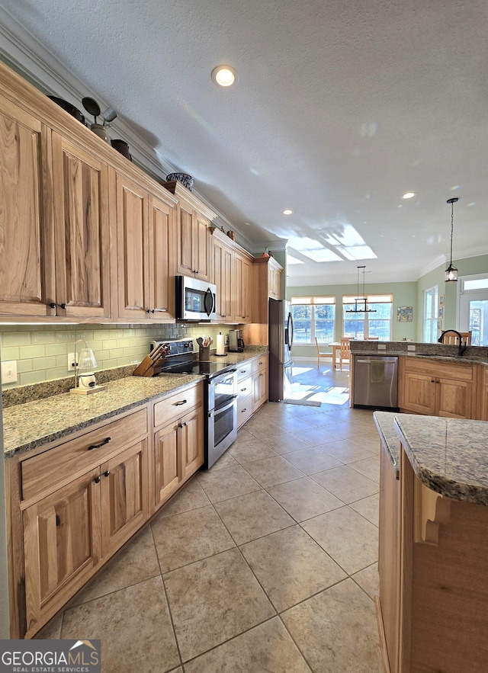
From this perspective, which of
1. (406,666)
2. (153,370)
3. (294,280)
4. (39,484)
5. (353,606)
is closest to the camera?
(406,666)

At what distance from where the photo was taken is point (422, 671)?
0.78 m

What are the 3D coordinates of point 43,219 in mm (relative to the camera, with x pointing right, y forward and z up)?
(-975, 1370, 566)

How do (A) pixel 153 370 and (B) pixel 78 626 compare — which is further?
(A) pixel 153 370

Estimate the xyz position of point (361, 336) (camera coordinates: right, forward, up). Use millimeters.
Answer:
(3901, 9414, 0)

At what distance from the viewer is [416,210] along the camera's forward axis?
13.0 feet

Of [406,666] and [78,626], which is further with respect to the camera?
[78,626]

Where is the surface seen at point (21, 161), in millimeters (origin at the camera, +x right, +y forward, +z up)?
(-1002, 1273, 791)

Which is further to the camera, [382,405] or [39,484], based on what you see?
[382,405]

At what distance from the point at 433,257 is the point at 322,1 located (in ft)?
22.6

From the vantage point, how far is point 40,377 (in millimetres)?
1671

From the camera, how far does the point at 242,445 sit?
3160 millimetres

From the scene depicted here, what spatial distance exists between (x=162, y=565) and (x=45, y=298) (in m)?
1.57

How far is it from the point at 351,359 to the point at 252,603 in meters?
3.87

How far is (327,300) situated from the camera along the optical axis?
31.6 feet

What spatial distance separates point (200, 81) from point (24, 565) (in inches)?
105

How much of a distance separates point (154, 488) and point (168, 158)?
2.83m

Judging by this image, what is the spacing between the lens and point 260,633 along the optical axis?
4.06 feet

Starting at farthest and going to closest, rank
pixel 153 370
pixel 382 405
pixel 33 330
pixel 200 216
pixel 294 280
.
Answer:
pixel 294 280, pixel 382 405, pixel 200 216, pixel 153 370, pixel 33 330

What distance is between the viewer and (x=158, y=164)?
2695mm

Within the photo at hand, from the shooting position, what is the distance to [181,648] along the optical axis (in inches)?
46.4

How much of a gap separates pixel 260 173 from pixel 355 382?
3404 millimetres

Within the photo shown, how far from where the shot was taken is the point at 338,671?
1100 mm
